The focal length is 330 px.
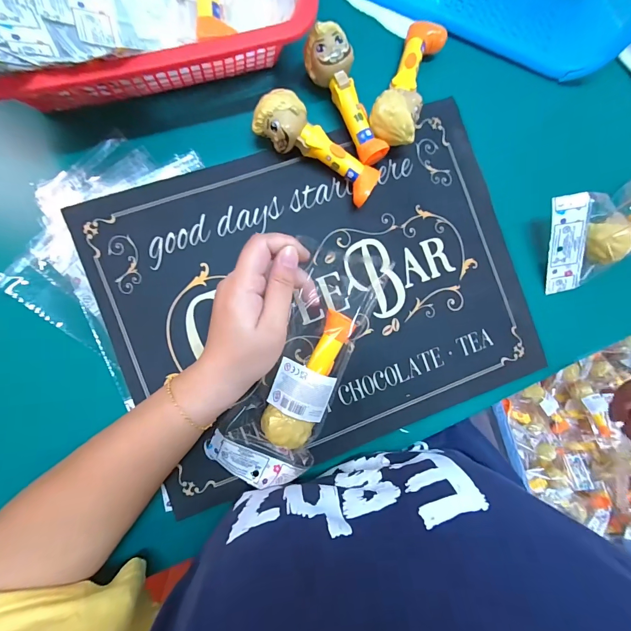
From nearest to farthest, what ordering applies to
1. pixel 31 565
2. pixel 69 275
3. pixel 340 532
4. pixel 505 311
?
pixel 340 532
pixel 31 565
pixel 69 275
pixel 505 311

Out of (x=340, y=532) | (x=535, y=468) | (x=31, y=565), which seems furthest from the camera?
(x=535, y=468)

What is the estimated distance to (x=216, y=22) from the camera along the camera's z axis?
0.927ft

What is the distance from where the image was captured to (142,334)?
30.1 centimetres

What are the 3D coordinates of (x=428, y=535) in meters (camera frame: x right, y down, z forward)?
(0.065, 0.126, 0.189)

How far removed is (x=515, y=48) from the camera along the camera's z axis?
0.35m

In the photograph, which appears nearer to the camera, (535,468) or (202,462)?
(202,462)

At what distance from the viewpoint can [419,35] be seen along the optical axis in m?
0.32

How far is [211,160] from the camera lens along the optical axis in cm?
31.5

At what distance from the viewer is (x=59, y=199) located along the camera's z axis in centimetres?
29.4

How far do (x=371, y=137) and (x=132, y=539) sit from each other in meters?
0.42

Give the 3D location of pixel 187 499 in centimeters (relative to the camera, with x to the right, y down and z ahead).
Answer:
(-11.6, 16.7, 30.1)

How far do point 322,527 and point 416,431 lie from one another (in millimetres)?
164

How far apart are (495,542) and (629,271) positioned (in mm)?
352

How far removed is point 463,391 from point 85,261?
0.38 metres

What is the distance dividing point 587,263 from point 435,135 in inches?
7.87

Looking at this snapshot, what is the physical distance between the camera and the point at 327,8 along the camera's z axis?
343 mm

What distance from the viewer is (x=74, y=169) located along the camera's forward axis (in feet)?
0.99

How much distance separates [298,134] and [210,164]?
0.293 feet

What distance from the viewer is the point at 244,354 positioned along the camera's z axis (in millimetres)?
239

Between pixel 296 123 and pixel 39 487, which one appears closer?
pixel 39 487

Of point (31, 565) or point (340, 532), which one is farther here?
point (31, 565)

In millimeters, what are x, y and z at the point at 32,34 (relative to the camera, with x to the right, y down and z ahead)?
(-204, -203, 239)
